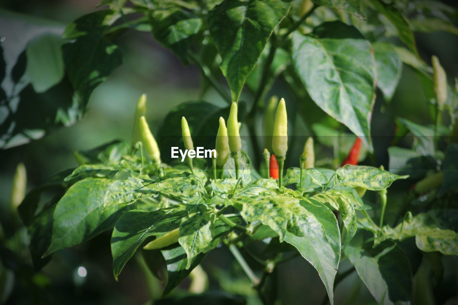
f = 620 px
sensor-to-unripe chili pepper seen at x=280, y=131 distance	30.5cm
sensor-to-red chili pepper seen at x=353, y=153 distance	39.3cm
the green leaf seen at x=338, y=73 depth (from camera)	34.1cm
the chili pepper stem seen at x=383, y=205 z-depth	32.9cm
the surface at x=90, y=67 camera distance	35.0cm
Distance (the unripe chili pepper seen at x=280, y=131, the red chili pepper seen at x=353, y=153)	10.3cm
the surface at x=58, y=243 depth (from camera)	30.6cm
